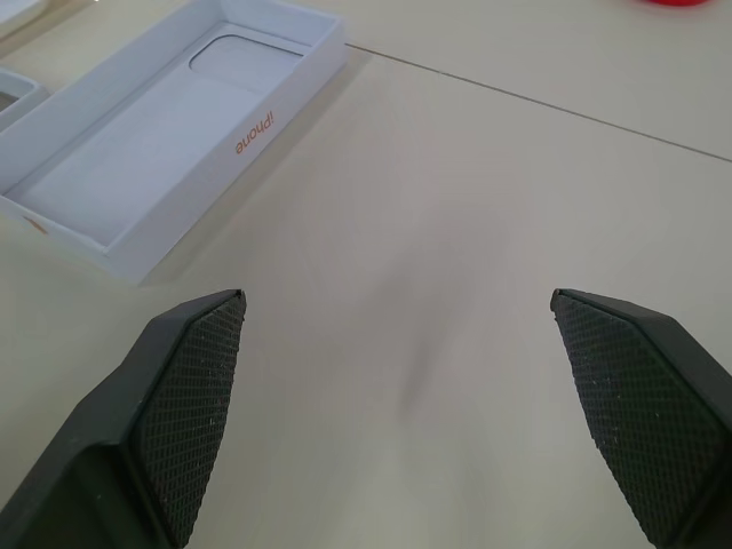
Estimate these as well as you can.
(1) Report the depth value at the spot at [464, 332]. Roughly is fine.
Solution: 19 cm from the camera.
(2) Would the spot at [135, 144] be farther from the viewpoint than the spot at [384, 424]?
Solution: Yes
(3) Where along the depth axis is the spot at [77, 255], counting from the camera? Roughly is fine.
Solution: It's 23 cm away.
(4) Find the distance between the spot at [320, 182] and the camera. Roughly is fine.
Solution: Roughly 25 cm.
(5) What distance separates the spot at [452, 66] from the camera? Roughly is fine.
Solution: Looks like 30 cm.
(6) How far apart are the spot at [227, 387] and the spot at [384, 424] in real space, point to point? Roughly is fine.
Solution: Looks like 10 cm.
